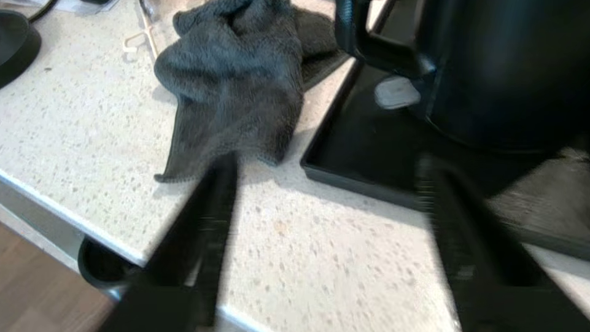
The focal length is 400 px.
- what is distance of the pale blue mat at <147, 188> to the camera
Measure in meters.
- not in the image
- need distance the surface at <24, 255> to the surface at <353, 47>
Measure in meters.
- 1.391 meters
